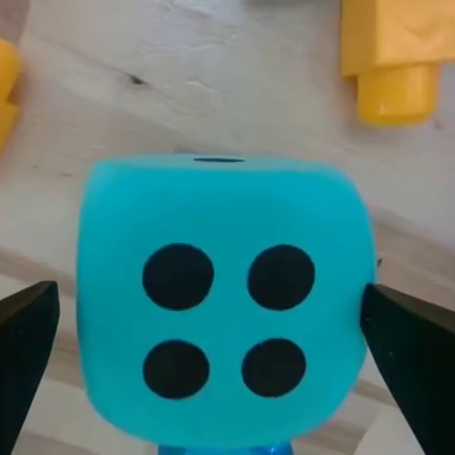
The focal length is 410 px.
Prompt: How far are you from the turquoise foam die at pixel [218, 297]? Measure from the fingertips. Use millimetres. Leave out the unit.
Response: 7

